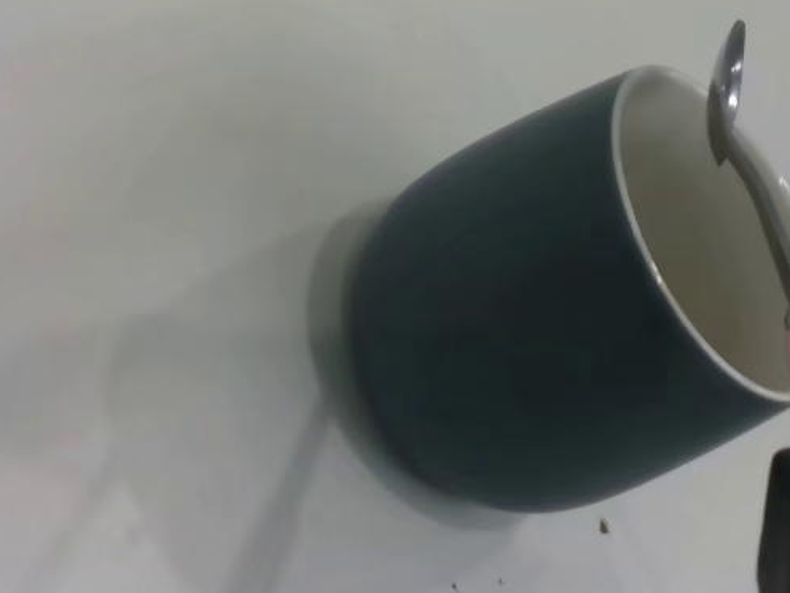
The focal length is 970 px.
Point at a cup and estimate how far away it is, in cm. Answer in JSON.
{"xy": [569, 305], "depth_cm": 19.2}
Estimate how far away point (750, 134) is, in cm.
48.3
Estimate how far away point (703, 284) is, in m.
0.233
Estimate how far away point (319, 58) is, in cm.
27.6
